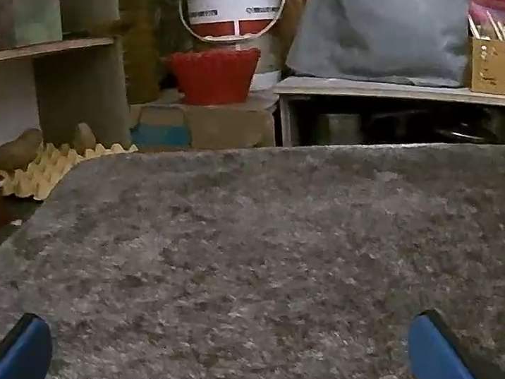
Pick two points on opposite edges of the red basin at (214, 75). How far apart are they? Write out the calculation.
Actual span: about 18.9 cm
Edge pixels: (175, 78), (254, 74)
Span in pixels = sqrt((254 - 175)^2 + (78 - 74)^2) = 79 px
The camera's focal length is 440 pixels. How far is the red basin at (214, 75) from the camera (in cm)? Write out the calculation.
Distance from the camera = focal length * actual span / span in pixels = 440 * 18.9 / 79 = 105.3 cm
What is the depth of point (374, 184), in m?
0.517
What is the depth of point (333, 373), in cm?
23.9
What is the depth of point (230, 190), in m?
0.529
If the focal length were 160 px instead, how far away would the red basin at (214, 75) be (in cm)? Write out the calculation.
Distance from the camera = focal length * actual span / span in pixels = 160 * 18.9 / 79 = 38.3 cm
